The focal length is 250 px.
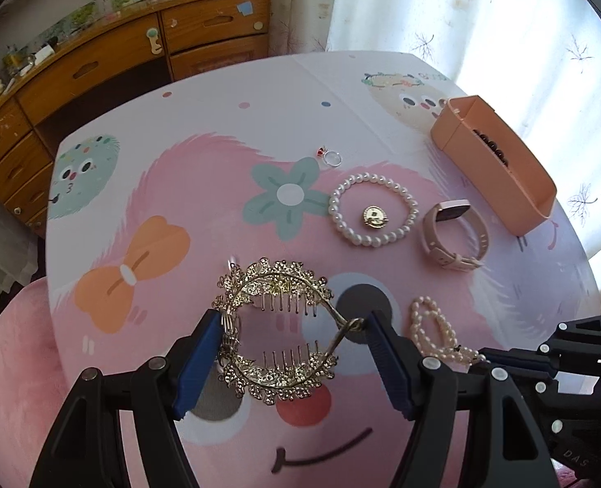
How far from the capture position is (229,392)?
0.436ft

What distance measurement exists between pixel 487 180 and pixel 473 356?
190mm

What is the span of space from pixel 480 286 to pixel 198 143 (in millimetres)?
290

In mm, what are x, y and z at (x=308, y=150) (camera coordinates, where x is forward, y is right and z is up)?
(220, 7, 86)

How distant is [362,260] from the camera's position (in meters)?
0.18

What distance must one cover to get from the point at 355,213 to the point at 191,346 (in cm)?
15.3

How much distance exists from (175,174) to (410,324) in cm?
22.6

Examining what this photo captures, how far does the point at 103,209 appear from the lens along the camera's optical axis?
6.88 inches

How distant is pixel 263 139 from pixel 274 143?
1.2 cm

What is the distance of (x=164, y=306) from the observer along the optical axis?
150mm

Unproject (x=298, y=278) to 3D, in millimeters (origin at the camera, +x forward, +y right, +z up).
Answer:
(125, -1, -17)

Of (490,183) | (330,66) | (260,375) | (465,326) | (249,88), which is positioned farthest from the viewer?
(330,66)

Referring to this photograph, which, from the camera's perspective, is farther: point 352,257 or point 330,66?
point 330,66

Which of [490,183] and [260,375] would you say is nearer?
[260,375]

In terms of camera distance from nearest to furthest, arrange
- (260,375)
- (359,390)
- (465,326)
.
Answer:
(260,375) < (359,390) < (465,326)

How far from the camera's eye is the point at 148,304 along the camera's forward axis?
0.489 ft

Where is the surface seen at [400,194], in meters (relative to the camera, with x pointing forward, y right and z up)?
(0.209, 0.088, 0.044)

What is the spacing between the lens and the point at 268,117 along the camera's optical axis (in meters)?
0.23

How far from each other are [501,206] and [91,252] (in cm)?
39.9

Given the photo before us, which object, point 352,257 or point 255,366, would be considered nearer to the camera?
point 255,366

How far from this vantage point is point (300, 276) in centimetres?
12.5

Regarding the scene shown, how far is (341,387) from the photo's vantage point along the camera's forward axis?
0.14 metres

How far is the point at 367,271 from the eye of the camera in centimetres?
17.6
